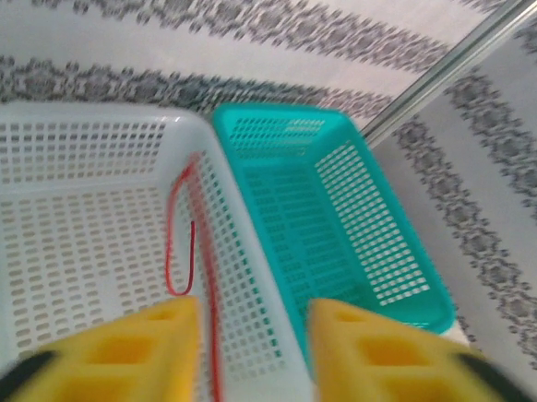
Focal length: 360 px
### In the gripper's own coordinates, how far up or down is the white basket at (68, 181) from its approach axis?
down by 10.6 centimetres

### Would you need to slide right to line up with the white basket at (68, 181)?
no

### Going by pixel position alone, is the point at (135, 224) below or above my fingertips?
above

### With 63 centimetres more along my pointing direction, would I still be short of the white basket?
no

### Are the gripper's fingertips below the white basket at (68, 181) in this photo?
yes

